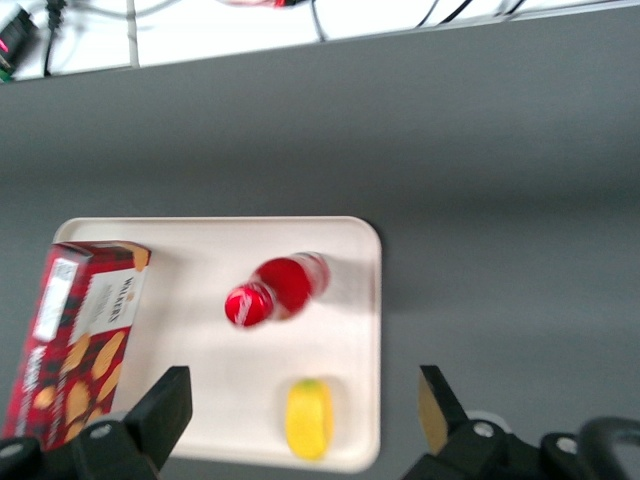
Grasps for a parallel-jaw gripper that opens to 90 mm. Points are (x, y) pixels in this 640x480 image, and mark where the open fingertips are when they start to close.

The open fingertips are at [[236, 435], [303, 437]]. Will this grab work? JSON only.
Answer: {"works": false, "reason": "finger_hits_object"}

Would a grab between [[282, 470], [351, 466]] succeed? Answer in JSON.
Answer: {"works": false, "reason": "misses"}

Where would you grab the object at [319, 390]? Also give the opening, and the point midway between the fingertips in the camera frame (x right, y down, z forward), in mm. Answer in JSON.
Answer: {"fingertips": [[282, 411], [341, 413]], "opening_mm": 62, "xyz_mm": [-13, 178, 397]}

